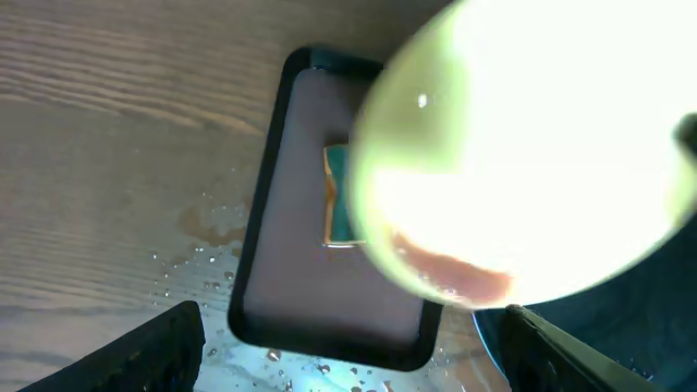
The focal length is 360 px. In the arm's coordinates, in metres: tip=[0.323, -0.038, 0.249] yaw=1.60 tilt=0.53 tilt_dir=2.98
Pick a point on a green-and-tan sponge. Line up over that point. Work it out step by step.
Green-and-tan sponge: at (340, 207)
Where the gripper would land: (319, 248)
Error right in the image ≈ 0.017 m
Error up in the image ≈ 0.039 m
Image right, in the arm's axes = (cos(yaw), sin(yaw)) = (cos(1.60), sin(1.60)) = (-0.029, 1.000)
Image up, in the arm's axes = (-sin(yaw), cos(yaw)) = (-1.000, -0.029)
Move = error right · image right + error up · image up = 0.017 · (-0.029, 1.000) + 0.039 · (-1.000, -0.029) = (-0.039, 0.016) m
Target = tip + move = (0.323, -0.038) + (-0.039, 0.016) = (0.284, -0.022) m
Length of the move = √((-0.039)² + 0.016²) = 0.042 m
Lined up already (within 0.02 m)? 0.042 ≥ 0.02, so no
